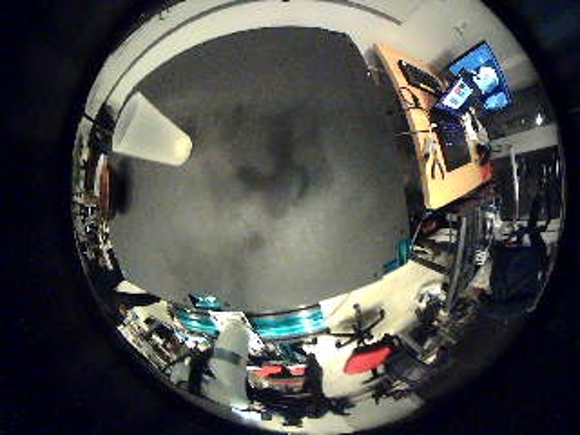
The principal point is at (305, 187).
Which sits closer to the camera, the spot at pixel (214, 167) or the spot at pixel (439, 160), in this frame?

the spot at pixel (214, 167)

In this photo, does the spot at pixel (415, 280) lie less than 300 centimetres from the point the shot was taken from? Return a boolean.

true

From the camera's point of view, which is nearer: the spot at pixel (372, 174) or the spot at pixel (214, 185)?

the spot at pixel (214, 185)

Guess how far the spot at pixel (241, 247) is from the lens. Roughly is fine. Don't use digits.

twenty-three centimetres

